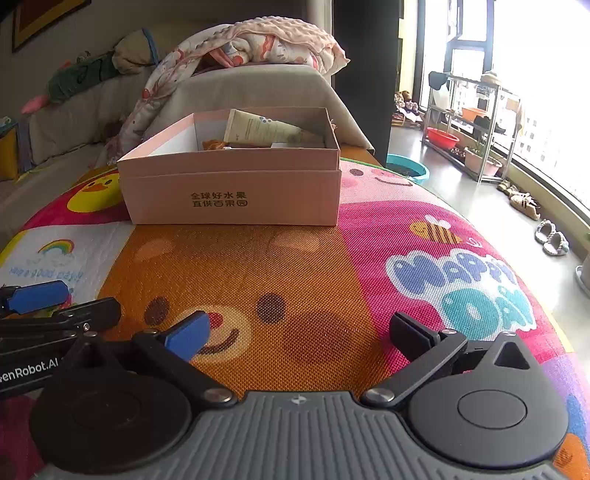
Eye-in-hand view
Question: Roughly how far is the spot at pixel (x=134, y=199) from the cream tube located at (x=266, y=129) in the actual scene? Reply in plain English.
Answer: The distance of the spot at pixel (x=134, y=199) from the cream tube located at (x=266, y=129) is about 0.18 m.

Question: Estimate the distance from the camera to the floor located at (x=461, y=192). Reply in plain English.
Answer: In camera coordinates, the floor located at (x=461, y=192) has a depth of 1.56 m.

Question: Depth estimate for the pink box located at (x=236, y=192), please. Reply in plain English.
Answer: The distance between the lens and the pink box located at (x=236, y=192) is 0.22 m.

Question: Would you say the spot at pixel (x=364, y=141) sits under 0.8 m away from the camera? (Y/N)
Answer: Y

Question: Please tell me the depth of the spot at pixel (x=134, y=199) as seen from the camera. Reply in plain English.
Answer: By my estimate, the spot at pixel (x=134, y=199) is 0.22 m from the camera.

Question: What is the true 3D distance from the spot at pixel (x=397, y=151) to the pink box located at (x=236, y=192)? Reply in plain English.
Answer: From the spot at pixel (x=397, y=151) to the pink box located at (x=236, y=192) it is 2.24 m.

